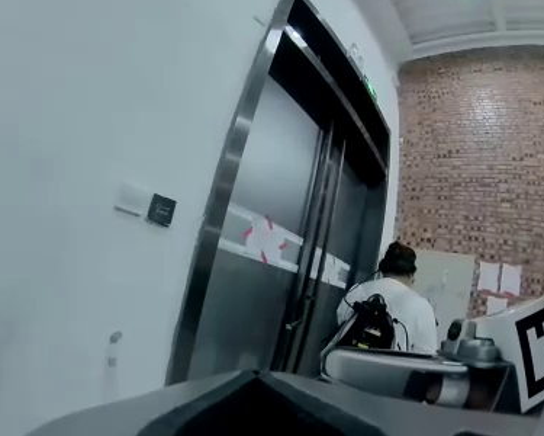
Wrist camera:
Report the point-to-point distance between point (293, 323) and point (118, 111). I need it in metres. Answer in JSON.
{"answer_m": 1.61}
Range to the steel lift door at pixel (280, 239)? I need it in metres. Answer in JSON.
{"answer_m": 1.49}
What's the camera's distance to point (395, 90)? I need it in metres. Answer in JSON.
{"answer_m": 3.46}
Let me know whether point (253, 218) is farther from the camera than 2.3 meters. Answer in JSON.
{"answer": false}
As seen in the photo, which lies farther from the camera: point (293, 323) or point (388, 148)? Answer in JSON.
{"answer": "point (388, 148)"}
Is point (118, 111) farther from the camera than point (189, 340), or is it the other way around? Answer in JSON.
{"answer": "point (189, 340)"}
